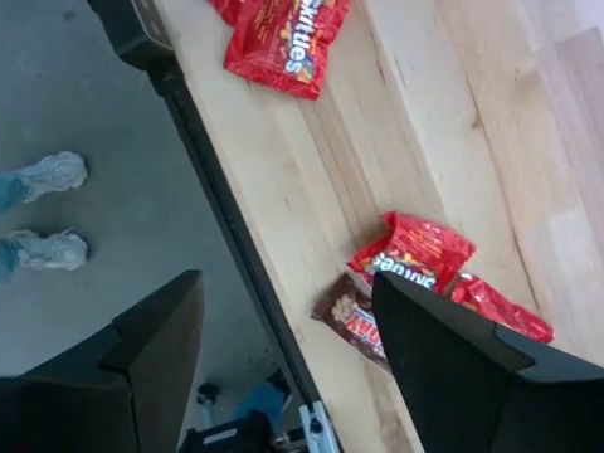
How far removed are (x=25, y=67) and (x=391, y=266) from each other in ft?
4.20

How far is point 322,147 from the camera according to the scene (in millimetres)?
307

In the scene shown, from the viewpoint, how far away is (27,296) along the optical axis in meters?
1.21

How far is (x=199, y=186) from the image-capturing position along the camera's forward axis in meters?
1.14

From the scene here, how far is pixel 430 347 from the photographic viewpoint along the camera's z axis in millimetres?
81

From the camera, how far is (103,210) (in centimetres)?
116.0

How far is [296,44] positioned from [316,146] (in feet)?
0.24

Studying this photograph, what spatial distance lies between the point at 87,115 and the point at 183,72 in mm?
998

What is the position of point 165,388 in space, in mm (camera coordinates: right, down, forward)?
(-25, 30, 74)

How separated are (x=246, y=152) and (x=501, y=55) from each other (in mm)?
191

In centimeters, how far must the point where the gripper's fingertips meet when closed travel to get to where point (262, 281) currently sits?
22.1

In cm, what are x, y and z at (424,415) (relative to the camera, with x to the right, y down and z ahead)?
(2.5, 3.8, 8.5)

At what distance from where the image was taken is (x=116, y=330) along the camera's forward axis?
0.228 feet

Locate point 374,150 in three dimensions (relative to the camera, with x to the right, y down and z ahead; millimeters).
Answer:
(52, -56, 307)

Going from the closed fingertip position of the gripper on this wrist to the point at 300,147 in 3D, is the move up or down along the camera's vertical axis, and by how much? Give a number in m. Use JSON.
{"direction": "up", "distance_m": 0.077}

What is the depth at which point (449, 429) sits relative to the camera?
7.6 centimetres

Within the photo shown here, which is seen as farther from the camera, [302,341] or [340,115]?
[302,341]

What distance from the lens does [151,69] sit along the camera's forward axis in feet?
0.94

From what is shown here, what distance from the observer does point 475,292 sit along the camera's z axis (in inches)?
12.40

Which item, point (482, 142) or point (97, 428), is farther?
point (482, 142)

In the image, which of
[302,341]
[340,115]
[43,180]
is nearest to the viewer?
[340,115]

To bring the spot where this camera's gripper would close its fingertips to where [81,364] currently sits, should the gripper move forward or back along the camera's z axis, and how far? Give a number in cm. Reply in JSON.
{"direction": "back", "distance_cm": 5.2}

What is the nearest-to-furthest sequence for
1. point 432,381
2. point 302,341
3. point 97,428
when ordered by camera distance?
point 97,428 → point 432,381 → point 302,341

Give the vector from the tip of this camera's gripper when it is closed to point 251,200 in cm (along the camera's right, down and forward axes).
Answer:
(-3.9, -3.8, 20.4)

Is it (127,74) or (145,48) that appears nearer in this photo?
(145,48)

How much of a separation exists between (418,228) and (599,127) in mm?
141

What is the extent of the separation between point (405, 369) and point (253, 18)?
0.868 ft
